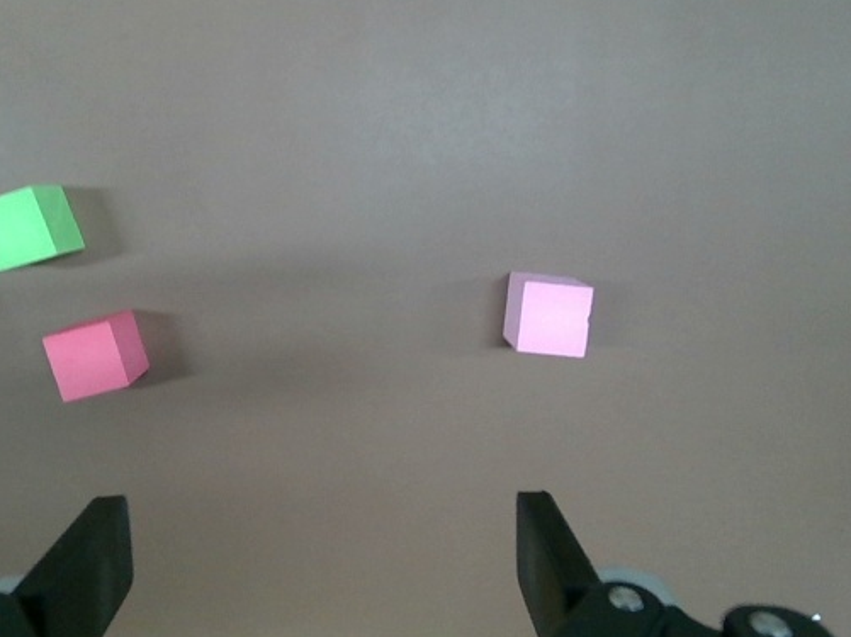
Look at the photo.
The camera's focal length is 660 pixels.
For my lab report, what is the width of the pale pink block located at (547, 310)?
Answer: Roughly 69 millimetres.
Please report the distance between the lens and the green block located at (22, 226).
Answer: I'd estimate 544 millimetres.
